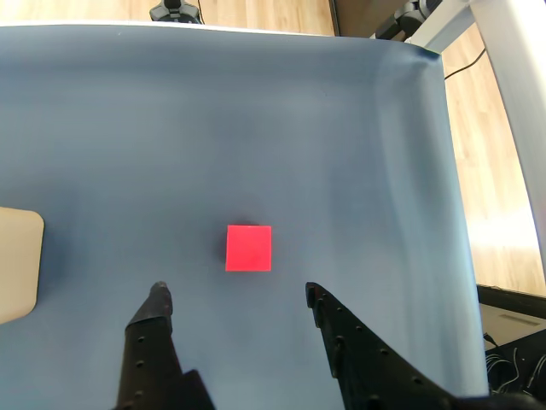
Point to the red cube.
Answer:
(248, 247)

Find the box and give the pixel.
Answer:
[17, 265]

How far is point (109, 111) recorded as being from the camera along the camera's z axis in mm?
197

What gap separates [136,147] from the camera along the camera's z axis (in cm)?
19.7

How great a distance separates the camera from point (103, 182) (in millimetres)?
190

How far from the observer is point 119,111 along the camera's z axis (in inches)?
7.80
